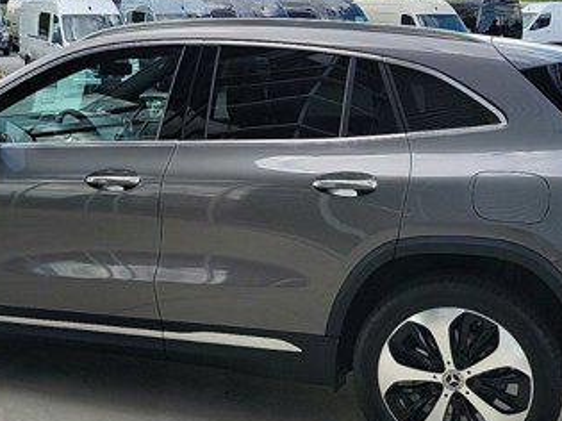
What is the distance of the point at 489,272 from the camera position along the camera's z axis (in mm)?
3499

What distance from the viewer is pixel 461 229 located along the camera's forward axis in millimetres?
3377

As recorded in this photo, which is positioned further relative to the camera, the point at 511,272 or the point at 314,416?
the point at 314,416

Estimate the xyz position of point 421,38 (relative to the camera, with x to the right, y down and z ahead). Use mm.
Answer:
(574, -706, 3722)

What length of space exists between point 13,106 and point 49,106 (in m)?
0.17

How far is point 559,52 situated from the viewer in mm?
3740

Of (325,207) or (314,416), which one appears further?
(314,416)

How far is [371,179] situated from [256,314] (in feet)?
2.39

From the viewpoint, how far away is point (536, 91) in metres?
3.49

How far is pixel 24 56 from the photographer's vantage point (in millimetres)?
26368

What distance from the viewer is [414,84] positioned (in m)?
3.58

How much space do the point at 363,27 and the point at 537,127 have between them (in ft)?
2.95

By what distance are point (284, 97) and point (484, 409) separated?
145 cm

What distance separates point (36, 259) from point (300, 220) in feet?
4.04

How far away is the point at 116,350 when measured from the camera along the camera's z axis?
154 inches

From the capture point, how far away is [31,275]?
3925 millimetres

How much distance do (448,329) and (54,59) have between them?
2.08 m

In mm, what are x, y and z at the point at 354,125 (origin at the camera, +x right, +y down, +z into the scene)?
(287, -336, 3581)

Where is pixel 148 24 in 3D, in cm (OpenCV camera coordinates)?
(-61, -86, 409)

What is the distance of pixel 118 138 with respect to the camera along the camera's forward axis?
3.87 metres
